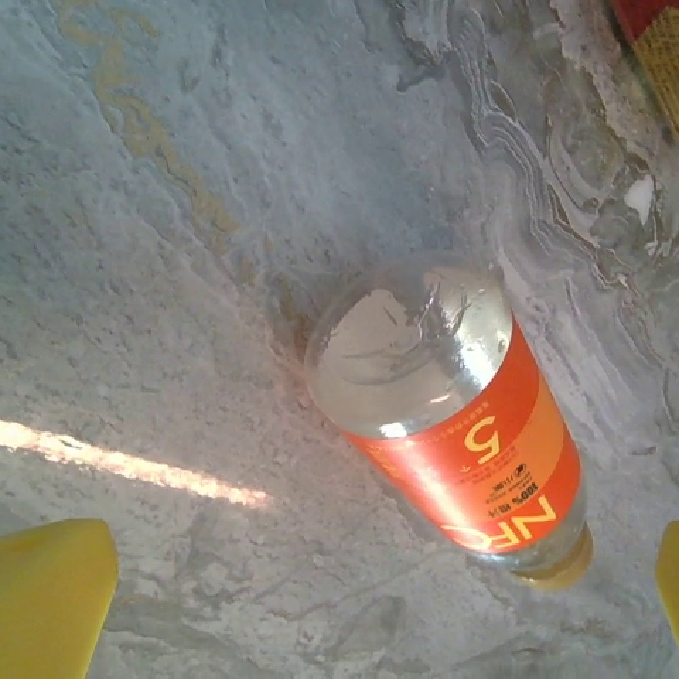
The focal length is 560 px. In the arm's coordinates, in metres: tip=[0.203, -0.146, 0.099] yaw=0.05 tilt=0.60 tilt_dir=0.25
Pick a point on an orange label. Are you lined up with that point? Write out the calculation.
Orange label: at (491, 474)
Spot straight below the gripper: (215, 379)
Gap right in the image ≈ 0.056 m
Gap up in the image ≈ -0.021 m
Image right, in the arm's axes = (cos(yaw), sin(yaw)) = (cos(0.05), sin(0.05)) = (0.999, 0.050)
Image up, in the arm's axes = (-sin(yaw), cos(yaw)) = (-0.050, 0.999)
Move = gap right × image right + gap up × image up = 0.056 × (0.999, 0.050) + (-0.021) × (-0.050, 0.999) = (0.057, -0.018) m
Goal = tip + move = (0.203, -0.146) + (0.057, -0.018) = (0.260, -0.164) m
Distance to move = √(0.057² + (-0.018)²) = 0.060 m
Lined up (within 0.02 m)? 0.060 ≥ 0.02, so no
